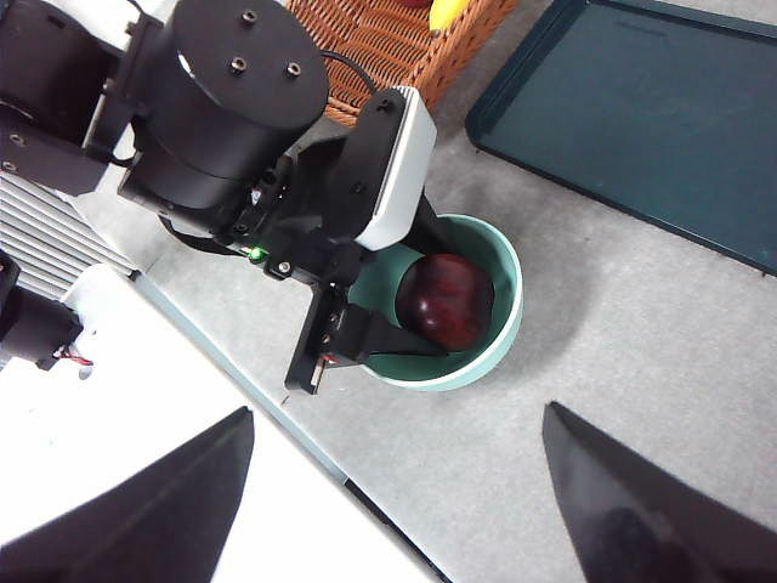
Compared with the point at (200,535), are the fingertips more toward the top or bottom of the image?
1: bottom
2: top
2
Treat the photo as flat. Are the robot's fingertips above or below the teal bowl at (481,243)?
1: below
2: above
1
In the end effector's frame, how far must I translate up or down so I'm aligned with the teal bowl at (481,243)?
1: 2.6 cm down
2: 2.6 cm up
1
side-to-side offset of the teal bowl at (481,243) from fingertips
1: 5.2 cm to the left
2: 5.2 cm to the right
2
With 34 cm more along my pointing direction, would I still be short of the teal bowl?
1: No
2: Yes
1
